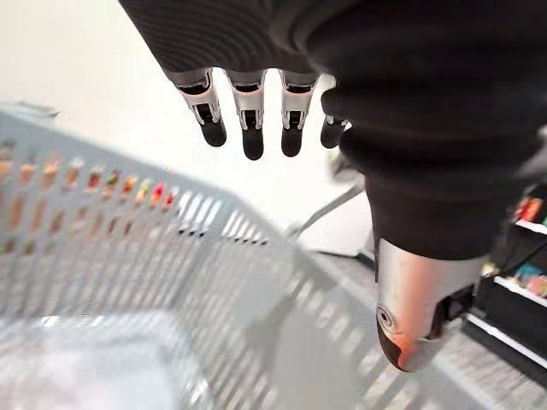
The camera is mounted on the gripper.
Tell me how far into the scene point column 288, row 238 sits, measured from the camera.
Roughly 23.6 cm.
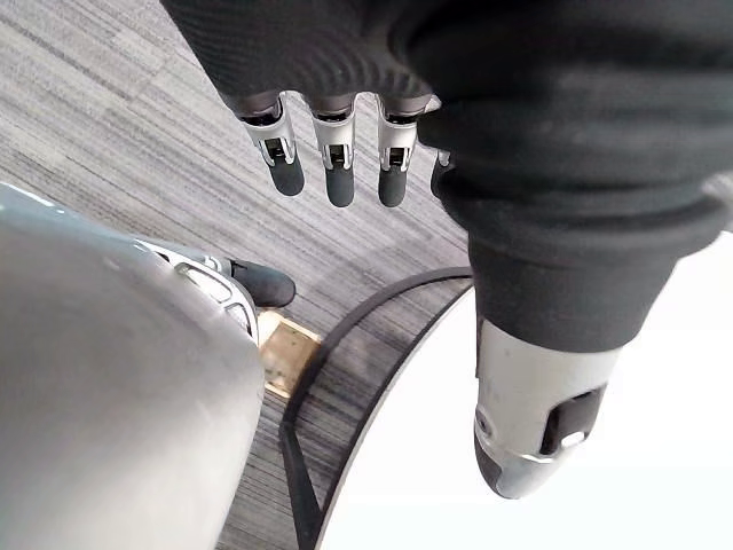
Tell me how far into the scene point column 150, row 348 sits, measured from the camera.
Roughly 13.8 cm.
